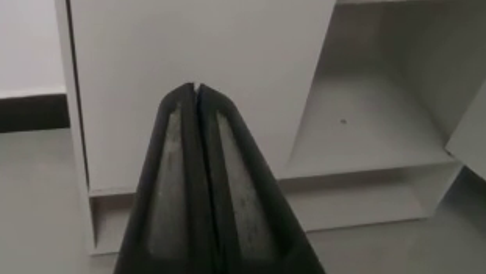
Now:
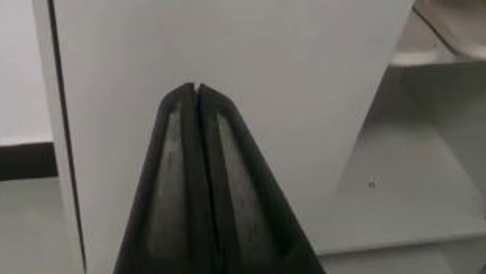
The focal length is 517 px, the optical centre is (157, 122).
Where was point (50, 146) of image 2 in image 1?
[63, 98]
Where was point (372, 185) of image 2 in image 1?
[344, 121]
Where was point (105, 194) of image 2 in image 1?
[109, 103]
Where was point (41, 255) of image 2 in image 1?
[50, 192]
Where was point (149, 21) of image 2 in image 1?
out of view
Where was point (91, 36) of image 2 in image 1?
out of view
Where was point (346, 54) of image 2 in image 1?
out of view
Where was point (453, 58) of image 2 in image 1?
out of view
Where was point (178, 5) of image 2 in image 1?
out of view
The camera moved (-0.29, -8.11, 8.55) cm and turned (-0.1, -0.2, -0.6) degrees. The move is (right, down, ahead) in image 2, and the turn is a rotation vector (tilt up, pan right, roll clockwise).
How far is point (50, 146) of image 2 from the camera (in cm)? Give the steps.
Match in image 1: (63, 98)
Lens distortion: small
Without the rotation = (63, 98) rotated by (0.1, 0.2, 0.6) degrees = (65, 96)
Disparity in y = 96 − 146 = -50 px
Pixels from centre = 96 − 122 = -26 px
Depth = (focal length × move down − pixels from centre × move ahead) / disparity = (517 × (-8.11) − (-26) × 8.55) / (-50) = (-4192.87 − (-222.3)) / (-50) = -3970.57 / (-50) = 79.4 cm
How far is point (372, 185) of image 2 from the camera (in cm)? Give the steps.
Match in image 1: (344, 121)
Lens distortion: small
Without the rotation = (344, 121) rotated by (0.1, 0.2, 0.6) degrees = (346, 122)
Disparity in y = 122 − 185 = -63 px
Pixels from centre = 122 − 122 = 0 px
Depth = (focal length × move down − pixels from centre × move ahead) / disparity = (517 × (-8.11) − 0 × 8.55) / (-63) = (-4192.87 − 0) / (-63) = -4192.87 / (-63) = 66.6 cm
